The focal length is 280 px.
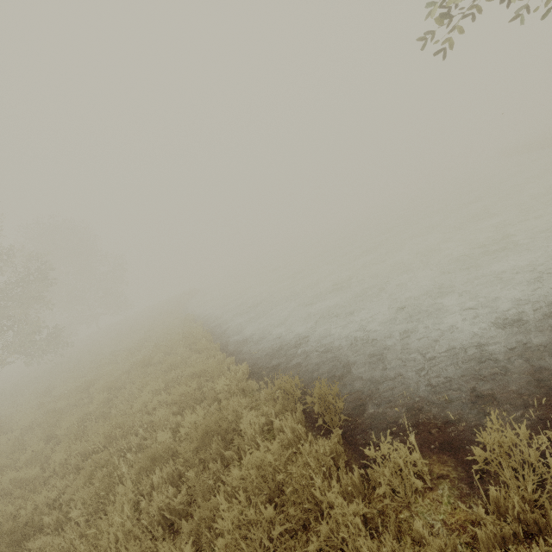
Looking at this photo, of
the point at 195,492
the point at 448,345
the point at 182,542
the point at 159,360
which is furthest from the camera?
the point at 159,360

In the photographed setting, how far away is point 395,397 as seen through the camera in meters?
4.14

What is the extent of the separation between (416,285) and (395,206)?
33563 millimetres

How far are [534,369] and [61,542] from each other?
653cm

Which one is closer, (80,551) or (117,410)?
(80,551)

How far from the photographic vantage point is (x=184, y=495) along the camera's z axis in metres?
3.67

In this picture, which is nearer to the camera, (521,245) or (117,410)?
(117,410)

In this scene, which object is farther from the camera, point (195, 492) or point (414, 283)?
point (414, 283)

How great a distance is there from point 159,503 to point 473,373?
15.2ft

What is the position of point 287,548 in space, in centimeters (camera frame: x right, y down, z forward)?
(11, 248, 252)

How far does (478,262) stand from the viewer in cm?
812

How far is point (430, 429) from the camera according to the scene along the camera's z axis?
3.35m

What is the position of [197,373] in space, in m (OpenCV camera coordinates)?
(-2.12, 2.61, 7.41)

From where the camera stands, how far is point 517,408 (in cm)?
318

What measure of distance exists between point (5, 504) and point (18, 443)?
344 centimetres

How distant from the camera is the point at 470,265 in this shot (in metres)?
8.16

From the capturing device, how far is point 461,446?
3020mm

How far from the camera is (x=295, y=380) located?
175 inches

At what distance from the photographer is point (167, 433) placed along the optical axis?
17.6 ft

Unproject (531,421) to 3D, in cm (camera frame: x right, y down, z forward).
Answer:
(274, 156, 296)

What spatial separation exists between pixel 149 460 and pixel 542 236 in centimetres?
1109

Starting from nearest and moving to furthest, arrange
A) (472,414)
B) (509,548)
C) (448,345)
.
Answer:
1. (509,548)
2. (472,414)
3. (448,345)
